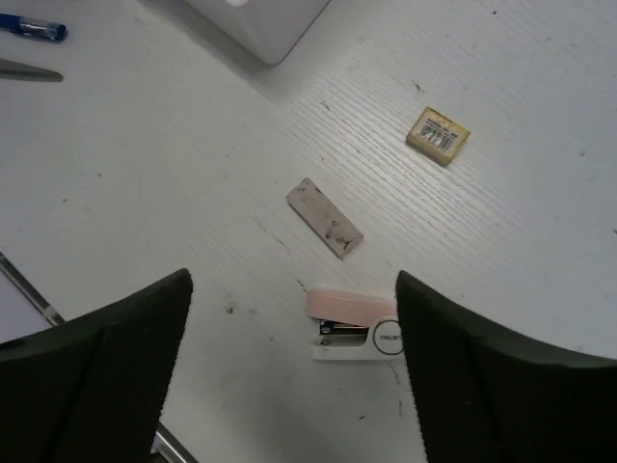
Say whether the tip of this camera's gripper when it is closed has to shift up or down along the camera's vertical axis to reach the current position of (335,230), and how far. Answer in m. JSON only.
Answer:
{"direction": "up", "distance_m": 0.021}

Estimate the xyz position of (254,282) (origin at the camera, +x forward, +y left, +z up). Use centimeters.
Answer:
(26.1, 3.7, -3.1)

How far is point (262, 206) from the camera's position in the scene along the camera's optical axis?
26.2 centimetres

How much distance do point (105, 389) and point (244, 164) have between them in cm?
20.0

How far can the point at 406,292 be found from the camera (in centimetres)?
13.0

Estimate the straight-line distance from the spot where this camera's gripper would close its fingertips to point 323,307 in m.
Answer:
0.087

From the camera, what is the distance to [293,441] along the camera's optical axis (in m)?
0.253

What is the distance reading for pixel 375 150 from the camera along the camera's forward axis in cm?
25.1

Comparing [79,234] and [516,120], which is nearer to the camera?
[516,120]

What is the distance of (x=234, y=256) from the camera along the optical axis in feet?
0.866

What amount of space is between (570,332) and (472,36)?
197mm

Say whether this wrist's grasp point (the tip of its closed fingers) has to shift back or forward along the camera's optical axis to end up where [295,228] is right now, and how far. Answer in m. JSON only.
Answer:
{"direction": "forward", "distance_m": 0.108}

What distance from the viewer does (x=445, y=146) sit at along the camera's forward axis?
0.760 feet

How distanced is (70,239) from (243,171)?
14.6 centimetres

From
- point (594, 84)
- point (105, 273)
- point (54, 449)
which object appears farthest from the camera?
point (105, 273)

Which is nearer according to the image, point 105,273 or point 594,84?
point 594,84

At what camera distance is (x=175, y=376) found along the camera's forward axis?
268mm

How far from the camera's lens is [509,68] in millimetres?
239

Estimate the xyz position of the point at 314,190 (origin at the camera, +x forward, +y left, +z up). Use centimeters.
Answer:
(24.5, -0.4, 3.0)

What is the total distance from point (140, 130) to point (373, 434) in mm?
270

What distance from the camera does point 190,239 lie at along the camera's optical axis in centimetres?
27.0

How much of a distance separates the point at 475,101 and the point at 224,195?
0.587 feet

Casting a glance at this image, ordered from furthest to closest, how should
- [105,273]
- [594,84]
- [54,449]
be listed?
1. [105,273]
2. [594,84]
3. [54,449]

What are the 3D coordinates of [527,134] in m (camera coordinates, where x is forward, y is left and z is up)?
(0.236, -0.138, 0.065)

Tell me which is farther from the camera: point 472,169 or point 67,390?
point 472,169

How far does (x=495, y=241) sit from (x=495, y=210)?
0.020 metres

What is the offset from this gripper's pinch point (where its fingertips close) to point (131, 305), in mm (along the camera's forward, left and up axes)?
(-45, 43, -2)
